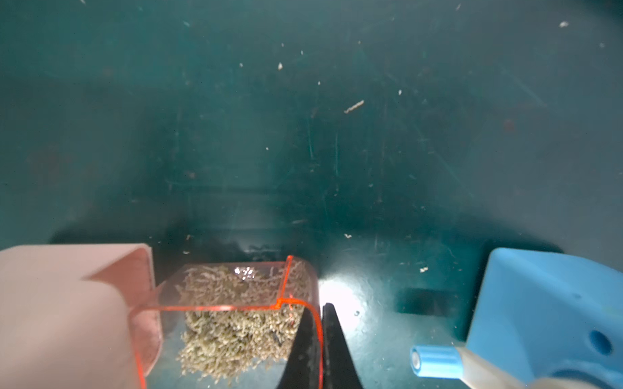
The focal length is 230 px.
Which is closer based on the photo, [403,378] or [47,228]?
[47,228]

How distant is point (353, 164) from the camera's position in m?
0.106

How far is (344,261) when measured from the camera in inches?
4.43

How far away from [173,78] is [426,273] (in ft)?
0.477

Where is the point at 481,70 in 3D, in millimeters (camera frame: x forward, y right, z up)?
(101, 76, 51)

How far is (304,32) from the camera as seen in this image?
97mm

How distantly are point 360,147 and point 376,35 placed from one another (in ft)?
0.149

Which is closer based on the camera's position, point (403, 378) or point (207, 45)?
point (207, 45)

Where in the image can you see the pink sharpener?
[54, 306]

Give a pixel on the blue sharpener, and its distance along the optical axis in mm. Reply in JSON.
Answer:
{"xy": [546, 313], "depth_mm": 80}

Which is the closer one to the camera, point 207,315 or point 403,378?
point 207,315

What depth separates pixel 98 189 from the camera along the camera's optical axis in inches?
3.99

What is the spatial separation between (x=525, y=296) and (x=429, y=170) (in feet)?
0.189

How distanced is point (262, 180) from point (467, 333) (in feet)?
0.424

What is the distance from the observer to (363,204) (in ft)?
0.355

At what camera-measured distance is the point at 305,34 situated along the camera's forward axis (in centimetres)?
9.7

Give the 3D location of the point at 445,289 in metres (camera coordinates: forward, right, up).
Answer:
(0.117, 0.068, -0.045)

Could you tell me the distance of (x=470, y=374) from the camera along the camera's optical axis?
3.63 inches

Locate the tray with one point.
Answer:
(236, 306)

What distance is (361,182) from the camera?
0.107 meters
